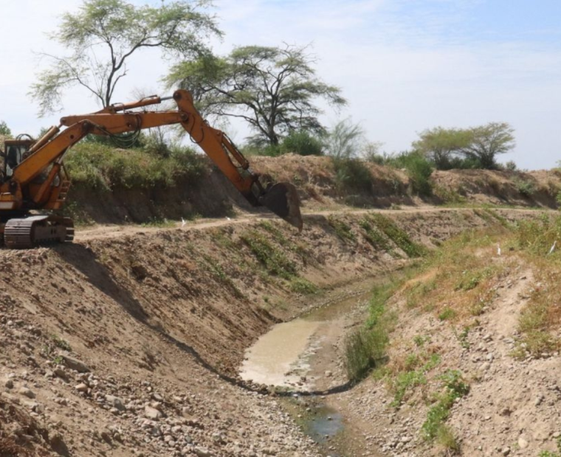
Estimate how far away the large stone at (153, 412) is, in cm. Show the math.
Edges: (144, 410), (161, 416)
True size ~ 32.2 cm
Apparent size = sqrt((161 - 144)**2 + (416 - 410)**2) = 18 px
Focal length ~ 740 px
Distance from the camera = focal length * true size / apparent size = 740 * 32.2 / 18 = 1323.8 cm
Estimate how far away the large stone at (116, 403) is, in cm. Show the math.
Edges: (105, 396), (125, 407)
True size ~ 38.6 cm
Apparent size = sqrt((125 - 105)**2 + (407 - 396)**2) = 23 px
Distance from the camera = focal length * true size / apparent size = 740 * 38.6 / 23 = 1241.9 cm
